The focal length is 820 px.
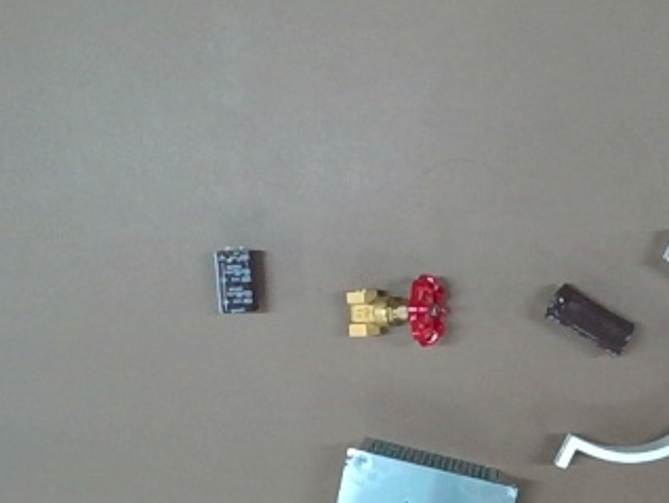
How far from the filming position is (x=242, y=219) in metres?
0.65

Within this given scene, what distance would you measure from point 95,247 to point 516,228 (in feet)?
1.07

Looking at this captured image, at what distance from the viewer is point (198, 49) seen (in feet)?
2.14

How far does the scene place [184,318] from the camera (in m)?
0.66

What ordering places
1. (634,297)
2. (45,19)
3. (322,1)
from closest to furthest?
(634,297), (322,1), (45,19)

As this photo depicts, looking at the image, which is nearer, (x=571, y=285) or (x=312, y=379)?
(x=571, y=285)

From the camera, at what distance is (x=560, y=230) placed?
599mm

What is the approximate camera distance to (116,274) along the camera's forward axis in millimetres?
672

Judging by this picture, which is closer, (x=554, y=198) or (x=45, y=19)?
(x=554, y=198)

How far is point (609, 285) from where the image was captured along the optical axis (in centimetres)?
59.2

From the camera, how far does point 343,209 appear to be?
0.63 metres

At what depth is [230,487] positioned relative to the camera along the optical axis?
661mm

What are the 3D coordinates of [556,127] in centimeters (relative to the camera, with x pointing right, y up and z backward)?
(16.3, 9.2, -59.7)

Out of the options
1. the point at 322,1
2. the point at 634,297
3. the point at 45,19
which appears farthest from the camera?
the point at 45,19

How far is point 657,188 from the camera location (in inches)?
22.94

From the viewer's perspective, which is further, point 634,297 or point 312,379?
point 312,379

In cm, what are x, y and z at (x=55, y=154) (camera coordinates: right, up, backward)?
(-21.0, 7.1, -67.8)

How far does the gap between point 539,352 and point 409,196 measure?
154 mm

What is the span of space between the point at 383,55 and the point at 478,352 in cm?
23.1

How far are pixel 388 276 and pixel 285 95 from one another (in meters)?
0.15

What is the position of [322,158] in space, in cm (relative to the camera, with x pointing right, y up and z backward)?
(-0.7, 6.8, -63.5)

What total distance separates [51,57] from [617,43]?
1.388 ft

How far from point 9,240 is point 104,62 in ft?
0.52
